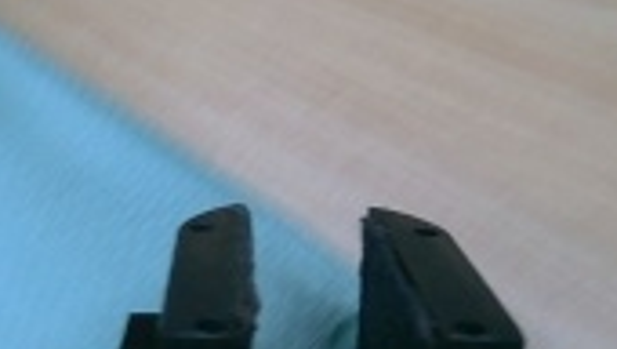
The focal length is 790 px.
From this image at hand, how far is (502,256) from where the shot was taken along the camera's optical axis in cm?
12.8

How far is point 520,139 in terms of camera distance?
0.141m

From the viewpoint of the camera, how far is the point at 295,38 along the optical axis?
0.515ft

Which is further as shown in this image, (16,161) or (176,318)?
(16,161)

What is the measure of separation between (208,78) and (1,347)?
0.063 metres

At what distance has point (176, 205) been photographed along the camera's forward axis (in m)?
0.121

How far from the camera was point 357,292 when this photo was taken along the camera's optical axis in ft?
0.344

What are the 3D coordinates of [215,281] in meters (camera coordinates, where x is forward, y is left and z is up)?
(0.078, 0.009, -0.011)

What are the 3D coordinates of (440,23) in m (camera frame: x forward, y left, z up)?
(0.158, -0.025, 0.029)

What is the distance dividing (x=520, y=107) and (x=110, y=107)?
74 millimetres

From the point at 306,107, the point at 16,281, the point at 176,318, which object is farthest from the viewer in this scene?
the point at 306,107

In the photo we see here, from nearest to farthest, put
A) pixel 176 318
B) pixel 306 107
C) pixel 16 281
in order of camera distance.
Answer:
pixel 176 318 < pixel 16 281 < pixel 306 107

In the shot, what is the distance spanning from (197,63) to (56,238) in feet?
0.154

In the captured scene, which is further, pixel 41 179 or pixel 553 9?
pixel 553 9

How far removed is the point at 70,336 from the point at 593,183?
8.8cm

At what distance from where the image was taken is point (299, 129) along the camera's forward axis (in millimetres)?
144

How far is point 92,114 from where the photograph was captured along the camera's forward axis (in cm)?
14.1

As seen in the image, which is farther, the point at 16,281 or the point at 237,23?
the point at 237,23

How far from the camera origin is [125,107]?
147 millimetres

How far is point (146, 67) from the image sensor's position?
0.504ft

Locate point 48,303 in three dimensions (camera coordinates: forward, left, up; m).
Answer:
(0.116, 0.040, -0.020)

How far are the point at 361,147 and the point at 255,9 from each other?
4.0 centimetres

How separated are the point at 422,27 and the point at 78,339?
90mm
